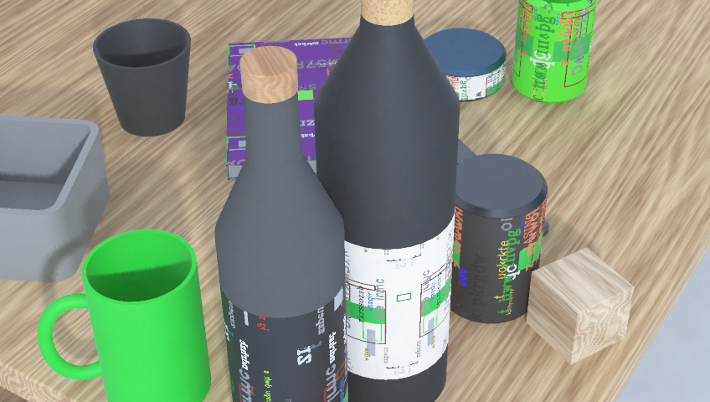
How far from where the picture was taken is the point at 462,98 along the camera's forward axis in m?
1.137

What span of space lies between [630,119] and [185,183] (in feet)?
1.352

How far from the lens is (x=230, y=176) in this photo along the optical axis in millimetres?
1054

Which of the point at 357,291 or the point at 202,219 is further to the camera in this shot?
the point at 202,219

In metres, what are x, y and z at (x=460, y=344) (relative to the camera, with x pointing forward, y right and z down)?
(0.894, 0.078, 0.106)

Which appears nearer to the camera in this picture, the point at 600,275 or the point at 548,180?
the point at 600,275

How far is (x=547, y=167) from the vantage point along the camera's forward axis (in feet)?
3.488

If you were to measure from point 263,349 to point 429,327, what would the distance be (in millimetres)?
129

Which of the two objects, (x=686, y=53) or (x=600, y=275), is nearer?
(x=600, y=275)

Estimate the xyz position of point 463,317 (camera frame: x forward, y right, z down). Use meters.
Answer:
(0.910, 0.081, 0.088)

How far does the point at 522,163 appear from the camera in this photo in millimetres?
884

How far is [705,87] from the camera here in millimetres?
1159

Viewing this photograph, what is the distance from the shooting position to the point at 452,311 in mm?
921

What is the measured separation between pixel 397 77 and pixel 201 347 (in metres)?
0.257

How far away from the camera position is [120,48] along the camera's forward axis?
1.113 metres

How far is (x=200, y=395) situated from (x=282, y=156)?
10.10 inches

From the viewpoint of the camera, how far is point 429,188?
2.371 feet
